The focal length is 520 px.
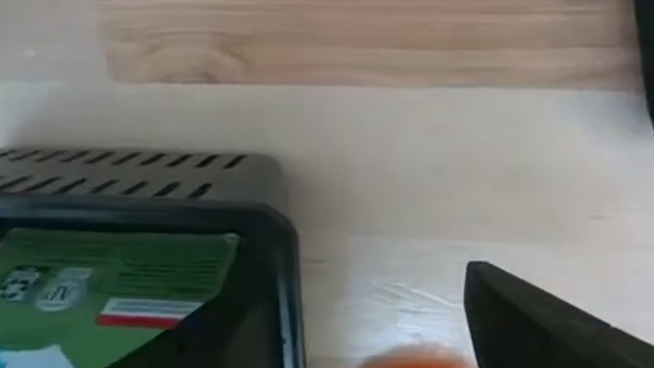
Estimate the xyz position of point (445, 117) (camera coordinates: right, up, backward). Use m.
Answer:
(0.030, 0.017, -0.129)

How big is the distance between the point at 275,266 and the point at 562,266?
3.54 inches

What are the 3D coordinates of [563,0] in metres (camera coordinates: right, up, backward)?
(0.052, 0.040, -0.114)

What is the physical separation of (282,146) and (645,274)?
0.107 meters

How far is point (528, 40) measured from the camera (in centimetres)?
11.8

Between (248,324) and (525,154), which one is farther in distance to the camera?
(525,154)

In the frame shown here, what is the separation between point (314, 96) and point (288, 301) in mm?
54

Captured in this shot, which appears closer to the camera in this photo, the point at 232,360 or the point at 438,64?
the point at 232,360

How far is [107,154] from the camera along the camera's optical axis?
0.137m

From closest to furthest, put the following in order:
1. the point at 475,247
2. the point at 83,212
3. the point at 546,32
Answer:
the point at 83,212 < the point at 546,32 < the point at 475,247

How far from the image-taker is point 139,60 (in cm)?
13.2

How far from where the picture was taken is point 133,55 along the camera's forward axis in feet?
0.432

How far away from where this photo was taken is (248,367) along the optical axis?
0.078 meters

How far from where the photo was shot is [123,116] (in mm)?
140

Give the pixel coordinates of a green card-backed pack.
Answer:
[90, 296]

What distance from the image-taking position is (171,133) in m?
0.140

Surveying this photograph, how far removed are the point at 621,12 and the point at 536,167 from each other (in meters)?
0.040

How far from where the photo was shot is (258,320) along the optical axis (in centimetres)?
8.2
